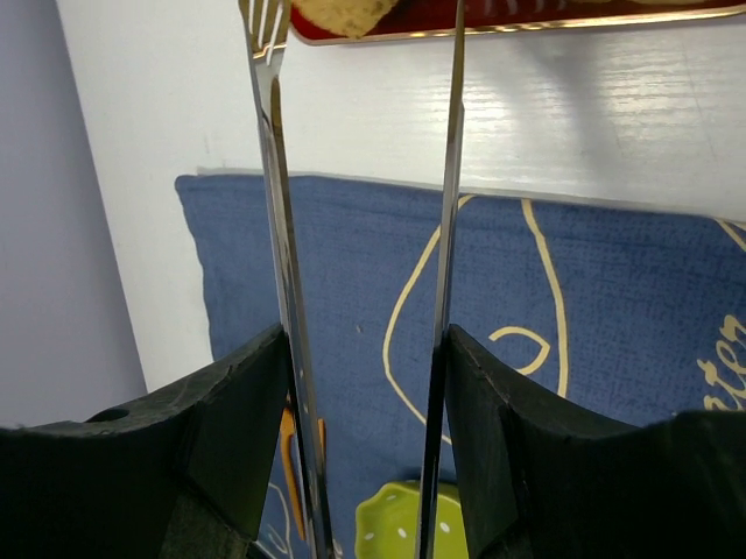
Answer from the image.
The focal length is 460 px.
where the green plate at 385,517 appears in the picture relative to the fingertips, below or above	below
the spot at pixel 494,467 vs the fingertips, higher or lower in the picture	lower
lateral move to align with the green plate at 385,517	0.007 meters to the right
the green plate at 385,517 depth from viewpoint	0.340 meters
